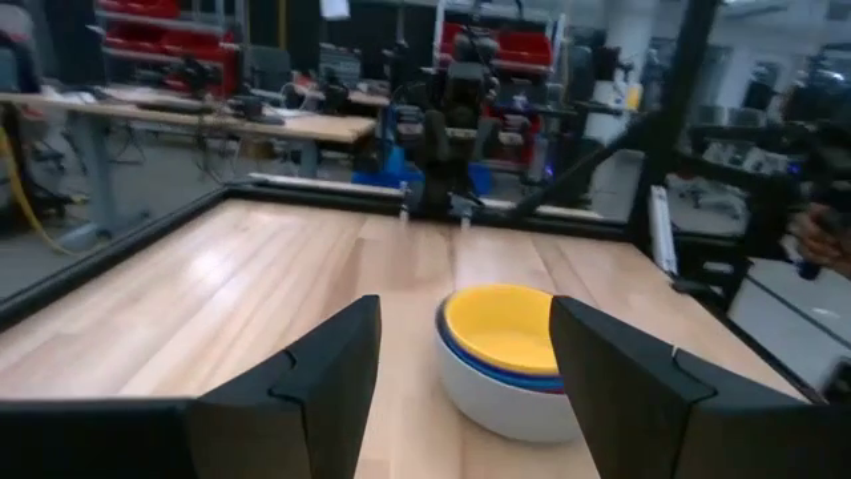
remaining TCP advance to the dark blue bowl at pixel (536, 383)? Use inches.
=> In the gripper's forward direction, the gap from the tips to the dark blue bowl at pixel (536, 383) measures 5.7 inches.
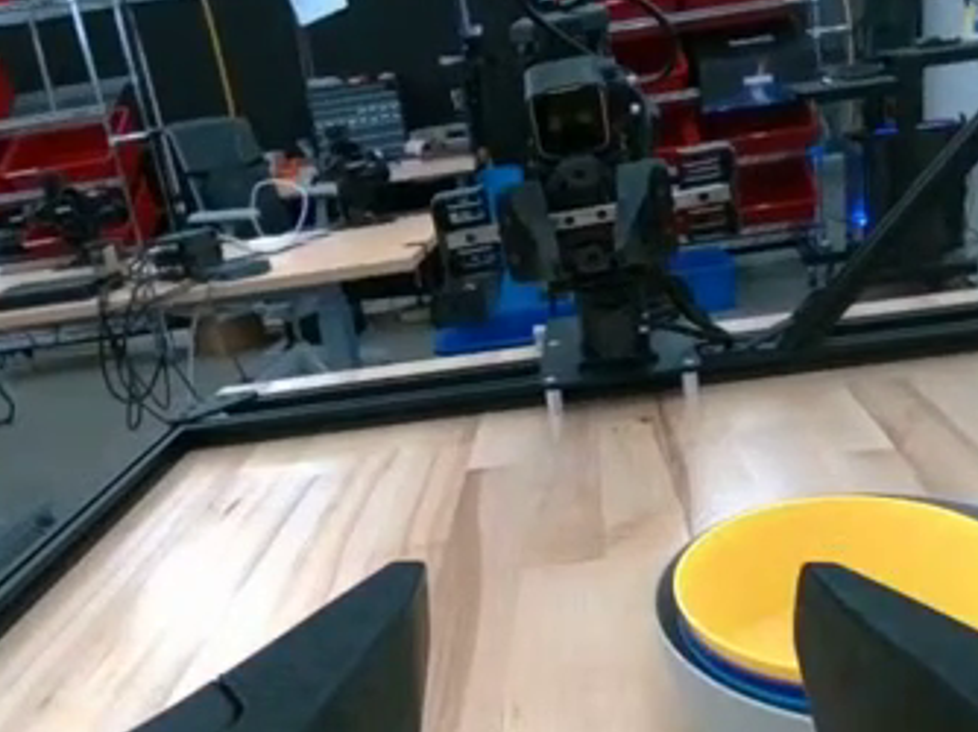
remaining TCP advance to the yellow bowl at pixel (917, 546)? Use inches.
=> In the gripper's forward direction, the gap from the tips to the yellow bowl at pixel (917, 546) measures 9.0 inches.
